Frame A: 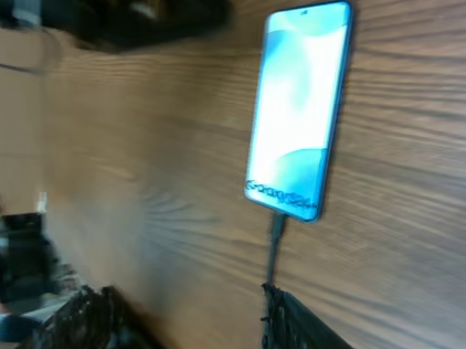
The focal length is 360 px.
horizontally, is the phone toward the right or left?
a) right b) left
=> a
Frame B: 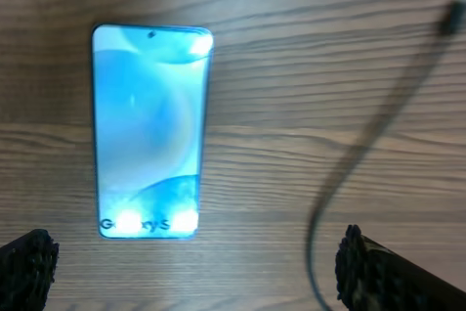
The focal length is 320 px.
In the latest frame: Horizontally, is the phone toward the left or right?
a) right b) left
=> b
